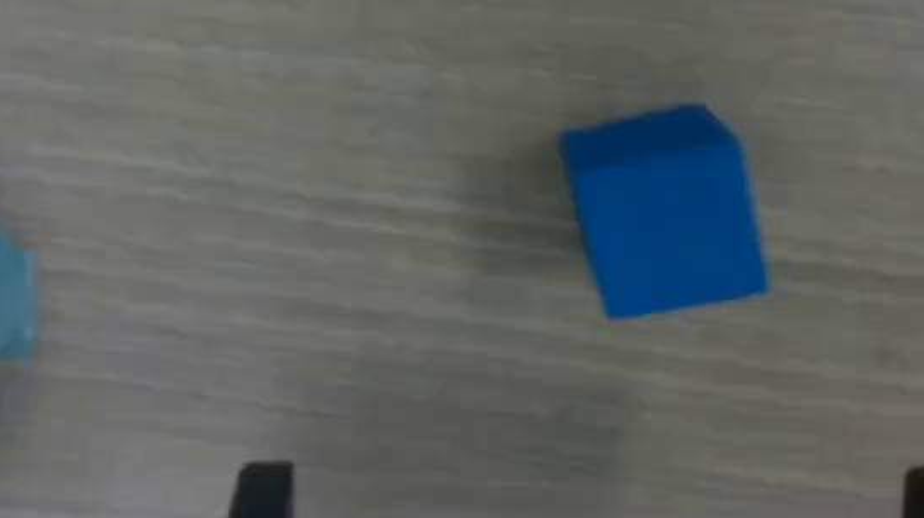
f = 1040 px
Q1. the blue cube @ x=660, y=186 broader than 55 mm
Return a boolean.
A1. False

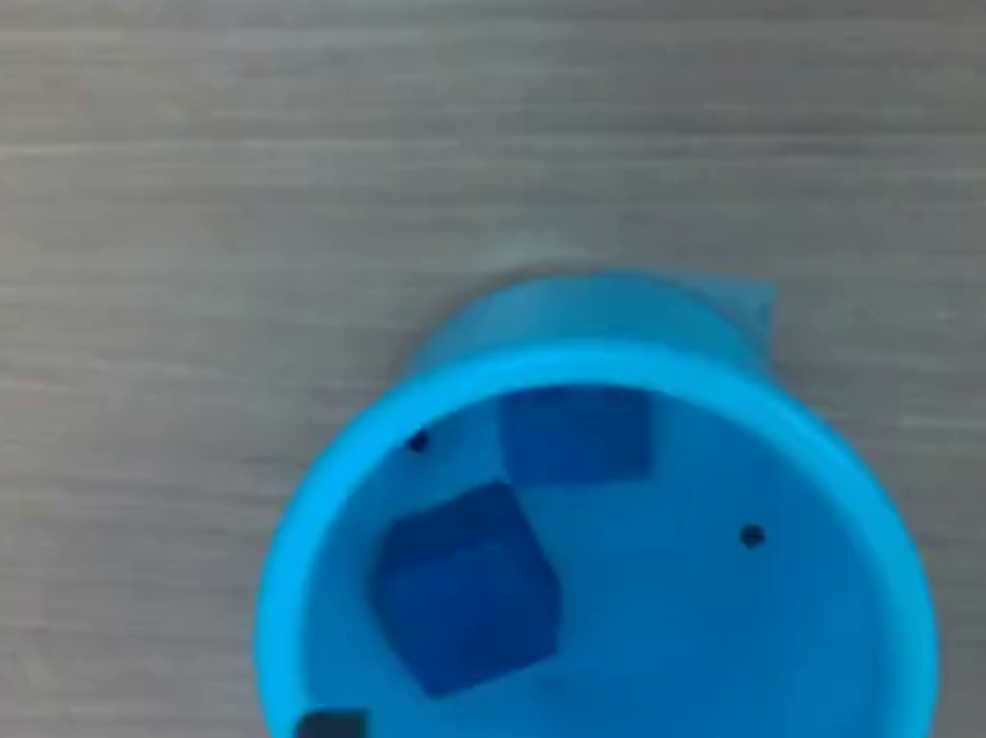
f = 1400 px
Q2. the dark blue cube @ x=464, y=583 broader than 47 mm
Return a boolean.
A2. False

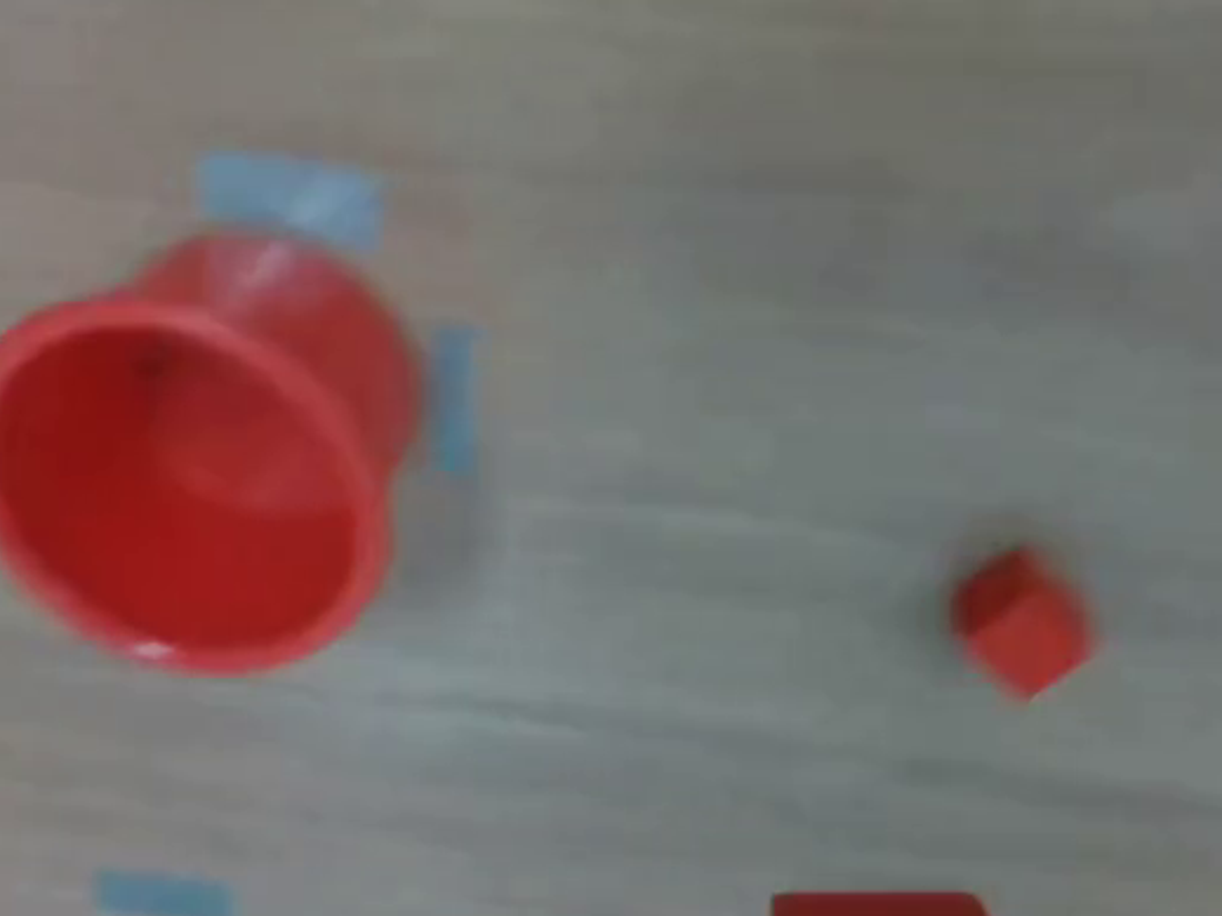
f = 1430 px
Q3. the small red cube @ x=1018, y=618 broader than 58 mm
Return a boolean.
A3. False

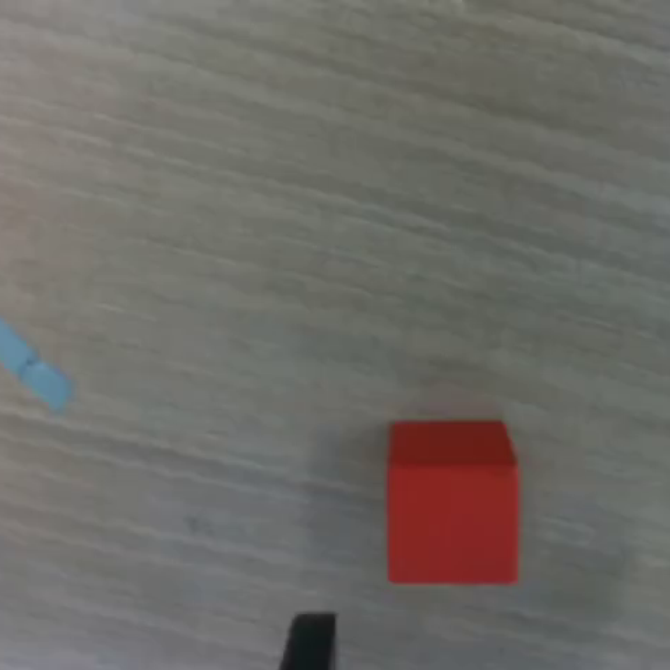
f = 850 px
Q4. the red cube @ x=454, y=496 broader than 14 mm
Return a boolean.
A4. True

